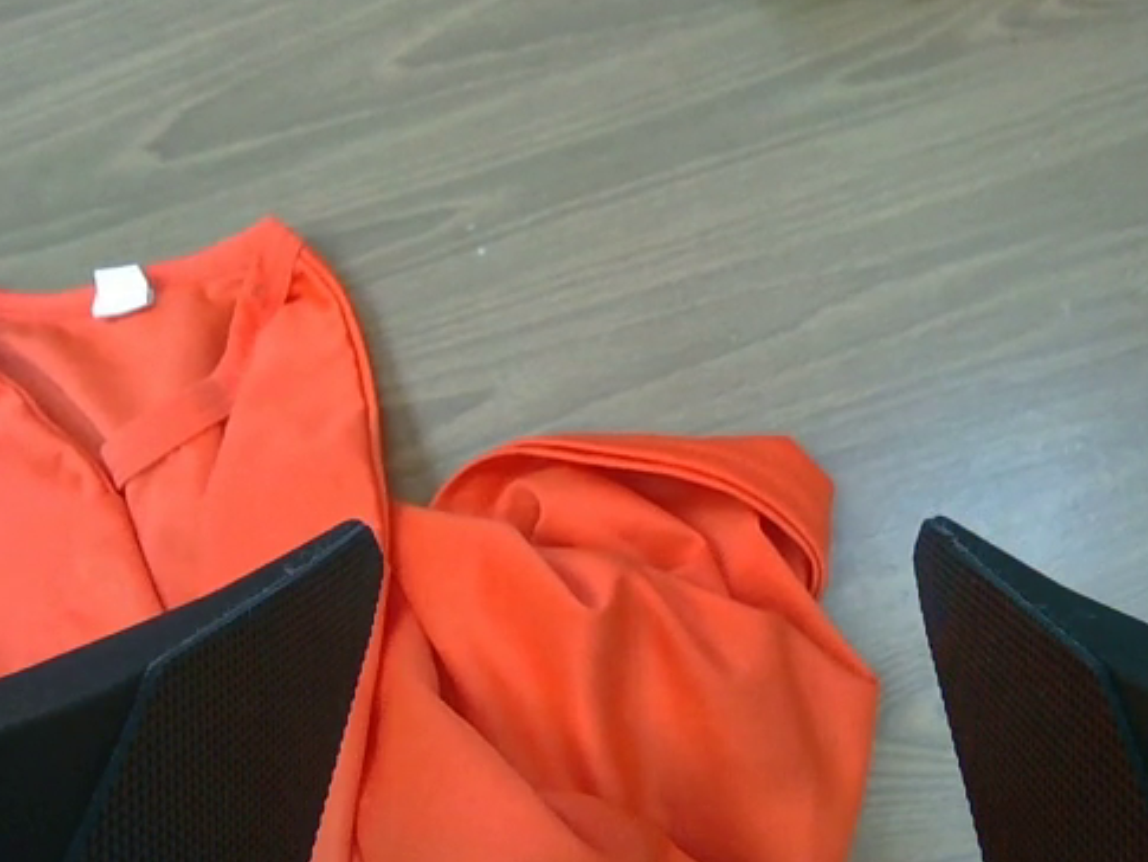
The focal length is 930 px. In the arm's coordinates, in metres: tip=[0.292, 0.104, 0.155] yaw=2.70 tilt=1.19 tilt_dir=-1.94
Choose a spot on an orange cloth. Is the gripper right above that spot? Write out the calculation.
Orange cloth: at (602, 773)
Going straight down, the gripper lands at: (729, 612)
Offset right in the picture ≈ -0.031 m
Offset up in the picture ≈ -0.039 m
Picture right, in the arm's axes = (cos(yaw), sin(yaw)) = (cos(2.70), sin(2.70)) = (-0.904, 0.427)
Picture up, in the arm's axes = (-sin(yaw), cos(yaw)) = (-0.427, -0.904)
Move = offset right × picture right + offset up × picture up = -0.031 × (-0.904, 0.427) + (-0.039) × (-0.427, -0.904) = (0.045, 0.022) m
Target = tip + move = (0.292, 0.104) + (0.045, 0.022) = (0.337, 0.126) m
Distance to move = √(0.045² + 0.022²) = 0.050 m
Lined up (within 0.02 m)? 0.050 ≥ 0.02, so no
